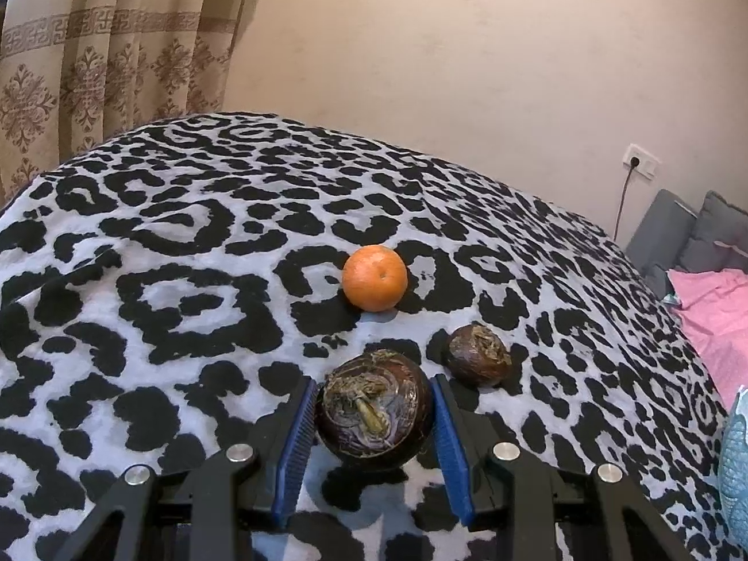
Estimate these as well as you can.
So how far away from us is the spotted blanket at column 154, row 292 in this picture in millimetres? 172 mm
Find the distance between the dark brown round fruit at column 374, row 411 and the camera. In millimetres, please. 105 mm
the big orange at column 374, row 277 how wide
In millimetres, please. 39 mm
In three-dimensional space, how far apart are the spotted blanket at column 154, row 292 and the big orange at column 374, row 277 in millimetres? 128 mm
